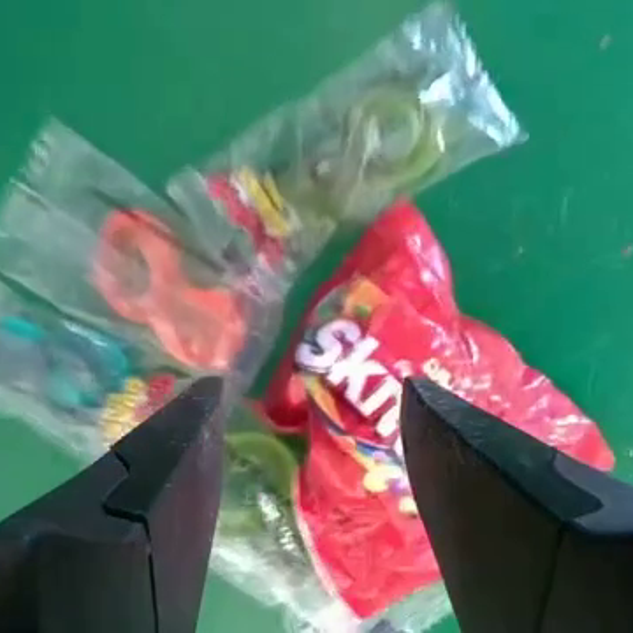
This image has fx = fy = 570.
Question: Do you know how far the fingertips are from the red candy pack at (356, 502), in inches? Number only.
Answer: 1.1

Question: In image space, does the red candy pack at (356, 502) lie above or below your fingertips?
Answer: below

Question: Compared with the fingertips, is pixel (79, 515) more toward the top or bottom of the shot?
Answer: bottom

